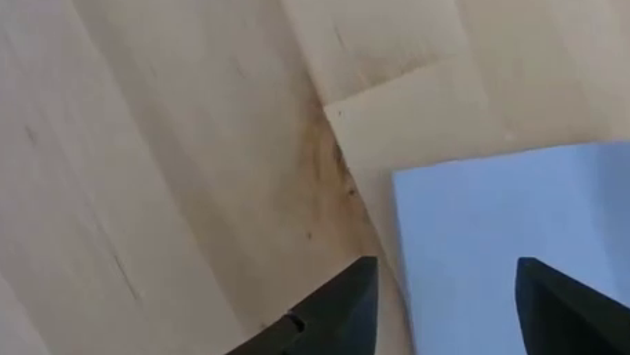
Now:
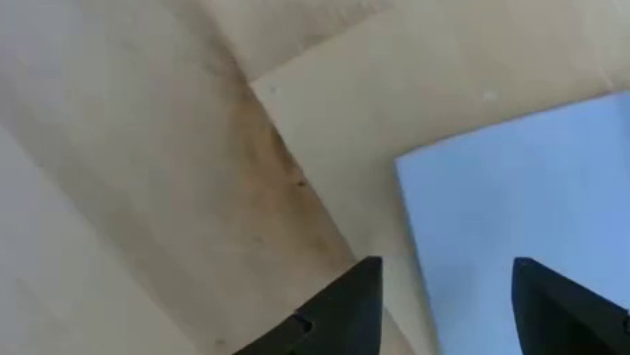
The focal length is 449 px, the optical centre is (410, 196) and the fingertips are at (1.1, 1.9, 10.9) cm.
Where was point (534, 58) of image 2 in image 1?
[543, 108]
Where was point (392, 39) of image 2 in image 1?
[436, 84]
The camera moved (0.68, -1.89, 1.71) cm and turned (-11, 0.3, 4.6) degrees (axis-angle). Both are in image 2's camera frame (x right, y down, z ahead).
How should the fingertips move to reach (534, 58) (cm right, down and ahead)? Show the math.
In image 1: (543, 108)
Lens distortion: small
Without the rotation = (543, 108) rotated by (11, -0.3, -4.6) degrees = (537, 3)
Shift in y = 3 - 58 = -55 px
Pixels from centre = 3 - 196 = -193 px
Depth = (focal length * move down - pixels from centre * move ahead) / shift = (449 * (-1.89) - (-193) * 1.71) / (-55) = (-848.61 - (-330.03)) / (-55) = -518.58 / (-55) = 9.4 cm
Right of the camera = (x - centre x) * depth / focal length = (534 - 410) * 9.4 / 449 = 2.6 cm
Down from the camera = (y - centre y) * depth / focal length = (58 - 196) * 9.4 / 449 = -2.9 cm
Offset = (right, down, depth) - fingertips = (2.6, -2.9, 9.4) - (1.1, 1.9, 10.9) = (1.5, -4.8, -1.5) cm
Between the fingers? no
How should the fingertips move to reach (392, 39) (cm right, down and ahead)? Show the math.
In image 1: (436, 84)
Lens distortion: small
Without the rotation = (436, 84) rotated by (11, -0.3, -4.6) degrees = (422, -15)
Shift in y = -15 - 39 = -54 px
Pixels from centre = -15 - 196 = -211 px
Depth = (focal length * move down - pixels from centre * move ahead) / shift = (449 * (-1.89) - (-211) * 1.71) / (-54) = (-848.61 - (-360.81)) / (-54) = -487.8 / (-54) = 9.0 cm
Right of the camera = (x - centre x) * depth / focal length = (392 - 410) * 9.0 / 449 = -0.4 cm
Down from the camera = (y - centre y) * depth / focal length = (39 - 196) * 9.0 / 449 = -3.1 cm
Offset = (right, down, depth) - fingertips = (-0.4, -3.1, 9.0) - (1.1, 1.9, 10.9) = (-1.5, -5.0, -1.9) cm
Between the fingers? no
